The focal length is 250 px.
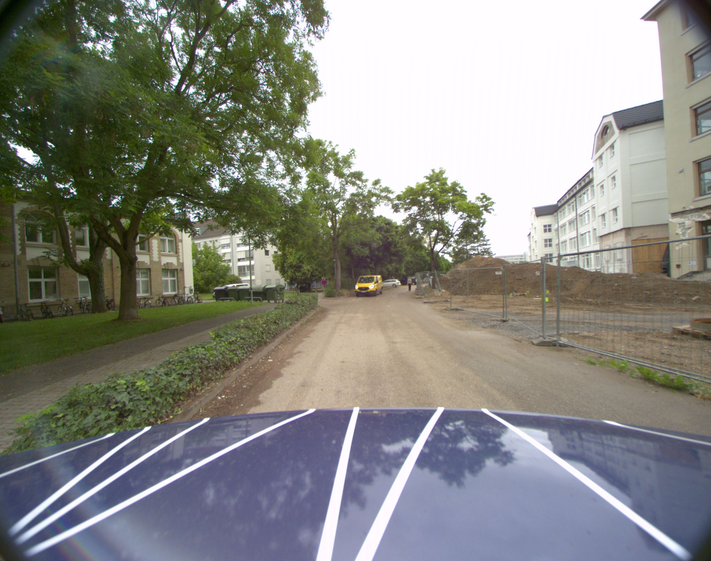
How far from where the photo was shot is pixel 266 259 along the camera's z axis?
169 feet

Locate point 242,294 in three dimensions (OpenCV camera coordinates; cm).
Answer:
(-951, 95, 2071)

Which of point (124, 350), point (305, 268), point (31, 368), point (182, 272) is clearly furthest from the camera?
point (305, 268)

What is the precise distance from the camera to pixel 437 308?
13.7m

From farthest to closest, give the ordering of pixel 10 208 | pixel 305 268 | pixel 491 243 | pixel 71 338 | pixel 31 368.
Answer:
pixel 491 243
pixel 305 268
pixel 10 208
pixel 71 338
pixel 31 368

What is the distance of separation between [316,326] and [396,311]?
5.14m

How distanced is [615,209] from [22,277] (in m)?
54.3

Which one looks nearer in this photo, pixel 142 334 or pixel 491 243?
pixel 142 334

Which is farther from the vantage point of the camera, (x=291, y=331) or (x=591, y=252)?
(x=591, y=252)

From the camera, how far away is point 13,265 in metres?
14.6

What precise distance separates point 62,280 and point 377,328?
21508 mm

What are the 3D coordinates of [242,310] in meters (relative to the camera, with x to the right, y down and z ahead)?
(-6.47, 1.57, 14.18)

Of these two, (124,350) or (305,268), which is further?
(305,268)

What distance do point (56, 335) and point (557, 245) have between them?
86.5 meters

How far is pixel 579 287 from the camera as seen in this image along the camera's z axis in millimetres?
15073

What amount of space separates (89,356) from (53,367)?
2.26ft

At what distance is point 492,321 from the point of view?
9820mm

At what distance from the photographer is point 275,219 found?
588 cm

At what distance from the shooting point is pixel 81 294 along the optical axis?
17698 millimetres

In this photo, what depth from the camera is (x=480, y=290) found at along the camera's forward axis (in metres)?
19.7

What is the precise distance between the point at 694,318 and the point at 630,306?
9.37 ft

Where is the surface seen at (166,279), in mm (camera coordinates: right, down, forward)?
(-16868, -330, 22075)

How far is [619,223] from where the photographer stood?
95.1 feet
